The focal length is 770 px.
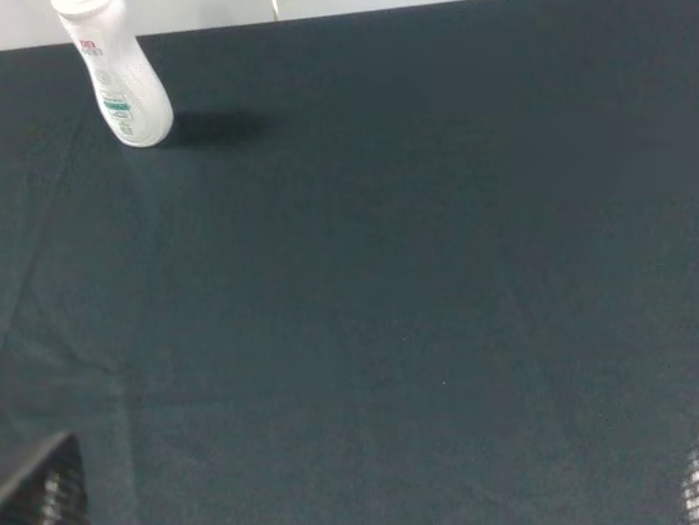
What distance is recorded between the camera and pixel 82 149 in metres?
0.60

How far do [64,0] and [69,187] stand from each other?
0.14 meters

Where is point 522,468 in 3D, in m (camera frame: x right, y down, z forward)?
(0.088, 0.104, 0.393)

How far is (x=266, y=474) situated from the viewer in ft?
1.32

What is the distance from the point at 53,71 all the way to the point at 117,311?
301mm

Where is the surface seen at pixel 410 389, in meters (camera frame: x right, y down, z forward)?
(0.034, 0.071, 0.430)

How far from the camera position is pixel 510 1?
68.5cm

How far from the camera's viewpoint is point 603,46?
2.055 ft

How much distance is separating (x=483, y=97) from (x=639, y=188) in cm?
14.4

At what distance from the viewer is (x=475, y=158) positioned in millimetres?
553

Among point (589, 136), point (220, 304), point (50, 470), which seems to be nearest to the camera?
point (50, 470)

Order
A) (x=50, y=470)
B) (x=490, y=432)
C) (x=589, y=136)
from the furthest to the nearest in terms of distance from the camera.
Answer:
1. (x=589, y=136)
2. (x=490, y=432)
3. (x=50, y=470)

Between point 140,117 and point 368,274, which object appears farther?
point 140,117

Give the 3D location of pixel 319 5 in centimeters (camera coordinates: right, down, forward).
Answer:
(-2.7, -22.9, 69.3)

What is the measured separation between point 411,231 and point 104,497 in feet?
0.81

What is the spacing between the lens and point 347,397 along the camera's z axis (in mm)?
430

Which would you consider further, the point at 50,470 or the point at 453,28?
the point at 453,28

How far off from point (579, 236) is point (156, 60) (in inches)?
15.64

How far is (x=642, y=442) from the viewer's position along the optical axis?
15.59 inches

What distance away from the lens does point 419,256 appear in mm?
494

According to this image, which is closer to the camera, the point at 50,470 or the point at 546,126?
the point at 50,470

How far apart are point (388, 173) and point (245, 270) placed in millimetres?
128

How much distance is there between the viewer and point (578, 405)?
41.3 cm
